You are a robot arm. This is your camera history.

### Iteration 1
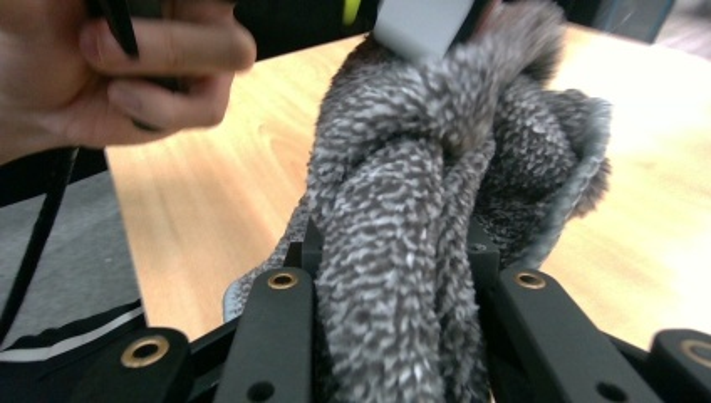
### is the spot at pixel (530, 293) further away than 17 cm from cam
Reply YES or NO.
NO


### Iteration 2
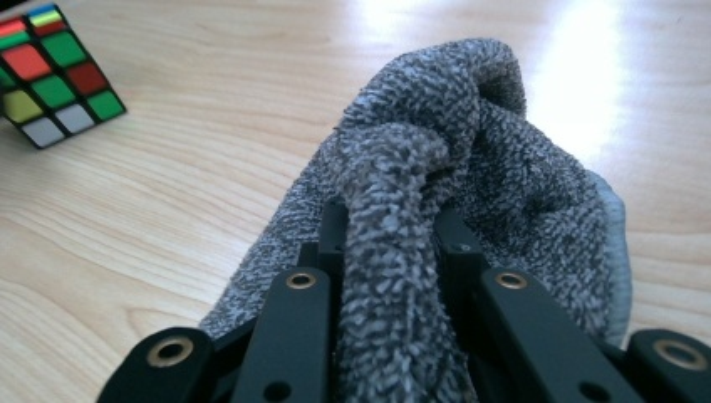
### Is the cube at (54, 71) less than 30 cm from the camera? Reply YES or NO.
YES

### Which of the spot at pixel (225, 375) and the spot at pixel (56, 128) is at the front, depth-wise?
the spot at pixel (225, 375)

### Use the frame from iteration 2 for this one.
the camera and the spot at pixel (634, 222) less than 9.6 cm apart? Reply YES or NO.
NO

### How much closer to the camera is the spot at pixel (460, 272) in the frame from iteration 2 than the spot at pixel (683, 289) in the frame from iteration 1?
12.2 cm

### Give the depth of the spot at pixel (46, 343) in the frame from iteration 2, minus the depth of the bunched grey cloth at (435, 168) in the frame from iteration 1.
6.1 cm

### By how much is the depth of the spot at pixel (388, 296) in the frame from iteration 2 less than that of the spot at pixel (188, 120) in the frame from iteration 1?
9.7 cm

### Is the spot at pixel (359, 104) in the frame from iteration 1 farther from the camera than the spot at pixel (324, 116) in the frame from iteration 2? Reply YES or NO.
NO

